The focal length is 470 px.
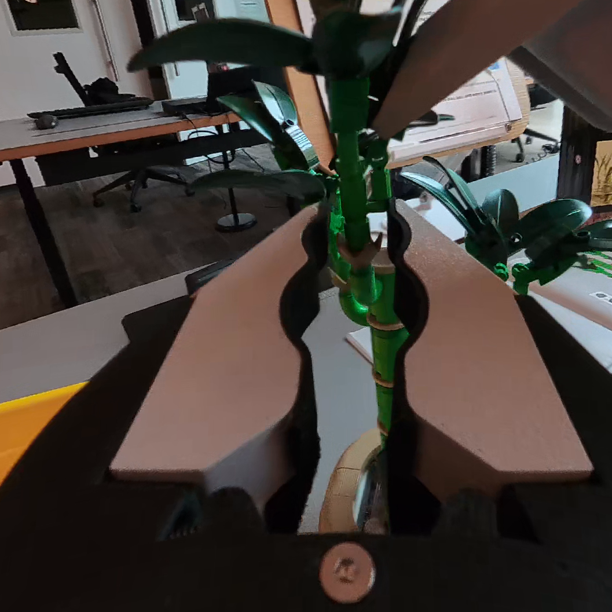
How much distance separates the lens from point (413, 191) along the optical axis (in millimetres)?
645

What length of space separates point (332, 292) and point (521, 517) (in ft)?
1.525

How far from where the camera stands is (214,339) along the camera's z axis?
3.51 inches

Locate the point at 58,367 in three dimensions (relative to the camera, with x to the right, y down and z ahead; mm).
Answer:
(-224, 49, 473)

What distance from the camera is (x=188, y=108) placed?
1632 millimetres

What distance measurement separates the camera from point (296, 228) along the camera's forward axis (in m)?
0.117

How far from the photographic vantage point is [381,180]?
127 millimetres

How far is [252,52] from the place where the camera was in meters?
0.087

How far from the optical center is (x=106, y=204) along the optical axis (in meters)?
3.450

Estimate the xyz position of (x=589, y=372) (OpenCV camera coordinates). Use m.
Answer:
(0.047, 0.010, 0.075)

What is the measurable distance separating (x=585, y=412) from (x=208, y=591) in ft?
0.184

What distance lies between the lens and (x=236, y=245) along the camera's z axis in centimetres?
252.0

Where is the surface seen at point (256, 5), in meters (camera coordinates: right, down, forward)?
(-0.469, -2.937, 4.235)

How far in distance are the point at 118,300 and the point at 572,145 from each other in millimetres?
589

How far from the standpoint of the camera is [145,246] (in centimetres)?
267.3
